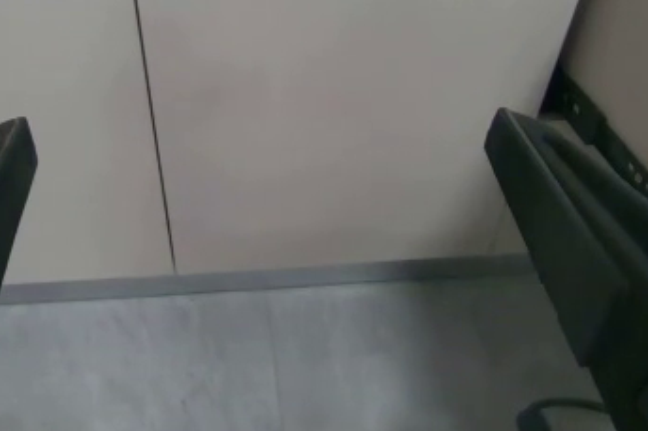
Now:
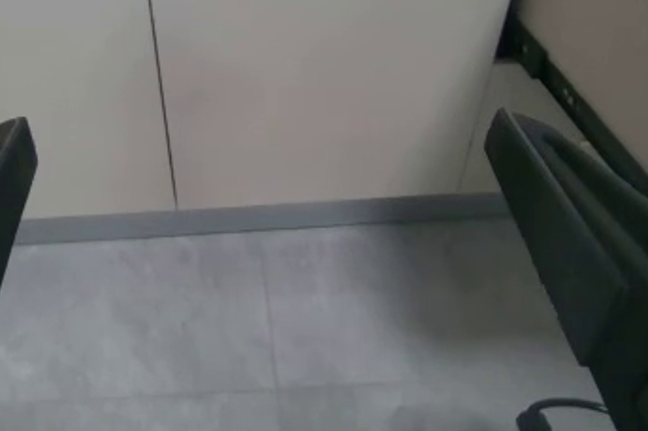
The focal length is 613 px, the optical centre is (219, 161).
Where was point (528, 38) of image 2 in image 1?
[581, 98]
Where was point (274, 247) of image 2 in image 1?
[282, 308]
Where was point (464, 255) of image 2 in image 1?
[492, 317]
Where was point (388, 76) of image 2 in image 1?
[417, 134]
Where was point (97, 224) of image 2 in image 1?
[86, 283]
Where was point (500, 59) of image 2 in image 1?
[547, 112]
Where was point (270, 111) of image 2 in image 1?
[281, 172]
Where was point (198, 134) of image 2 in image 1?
[200, 197]
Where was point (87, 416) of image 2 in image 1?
out of view
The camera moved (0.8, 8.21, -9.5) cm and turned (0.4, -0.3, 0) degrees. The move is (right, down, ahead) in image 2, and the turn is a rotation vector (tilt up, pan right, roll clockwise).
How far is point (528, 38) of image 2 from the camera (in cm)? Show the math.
In image 1: (581, 98)
Lens distortion: small
With the camera's turn undone = (581, 98) rotated by (-0.4, 0.3, 0) degrees = (585, 102)
Parallax in y = 102 - 38 = 64 px
Pixels from centre = 102 - 161 = -59 px
Depth = (focal length * move down - pixels from centre * move ahead) / parallax = (613 * 8.21 - (-59) * (-9.5)) / 64 = (5032.73 - 560.5) / 64 = 4472.23 / 64 = 69.9 cm
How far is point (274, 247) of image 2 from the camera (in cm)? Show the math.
In image 1: (282, 308)
Lens distortion: small
With the camera's turn undone = (282, 308) rotated by (-0.4, 0.3, 0) degrees = (285, 313)
Parallax in y = 313 - 247 = 66 px
Pixels from centre = 313 - 161 = 152 px
Depth = (focal length * move down - pixels from centre * move ahead) / parallax = (613 * 8.21 - 152 * (-9.5)) / 66 = (5032.73 - (-1444)) / 66 = 6476.73 / 66 = 98.1 cm
